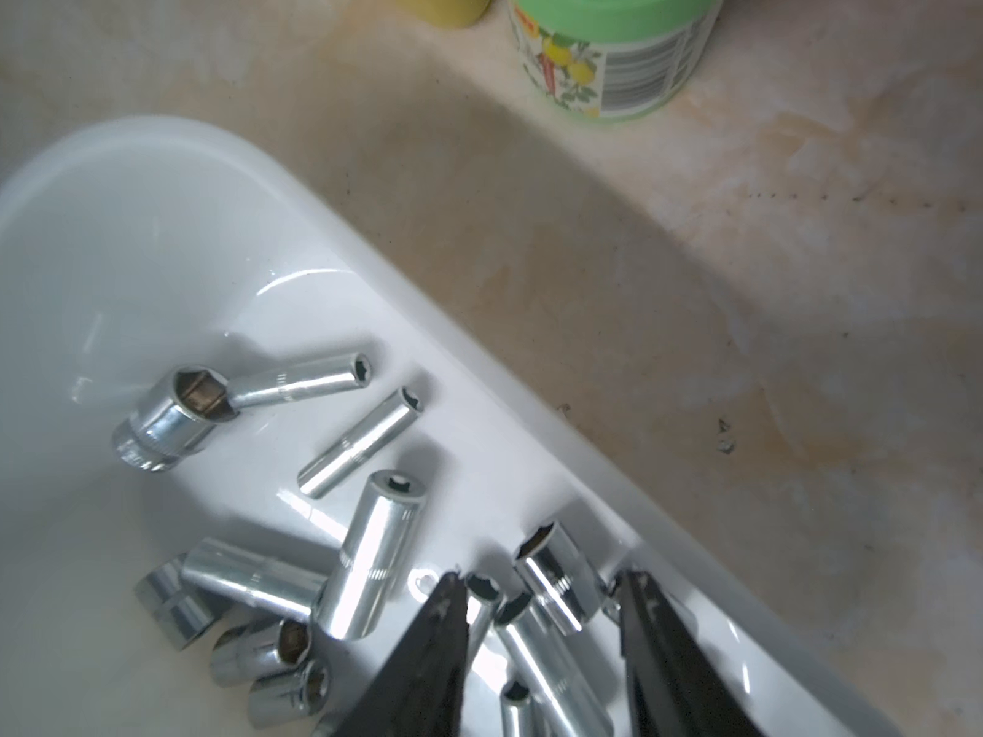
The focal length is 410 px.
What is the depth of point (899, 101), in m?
0.133
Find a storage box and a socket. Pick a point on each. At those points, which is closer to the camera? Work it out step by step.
Storage box: at (115, 210), depth: about 9.3 cm
Socket: at (560, 586), depth: about 13.1 cm
Depths: 9.3 < 13.1
Closer: storage box
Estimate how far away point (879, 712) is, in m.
0.135
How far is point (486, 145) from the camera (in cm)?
14.4
